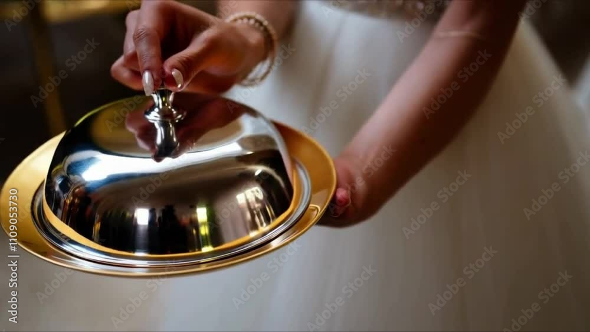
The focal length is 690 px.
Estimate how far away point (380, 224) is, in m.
0.718
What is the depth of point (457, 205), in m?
0.726
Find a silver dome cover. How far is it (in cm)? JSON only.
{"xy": [170, 182], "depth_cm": 51.1}
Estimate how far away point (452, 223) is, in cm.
71.7
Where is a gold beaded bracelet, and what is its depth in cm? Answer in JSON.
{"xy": [268, 45], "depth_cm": 75.1}
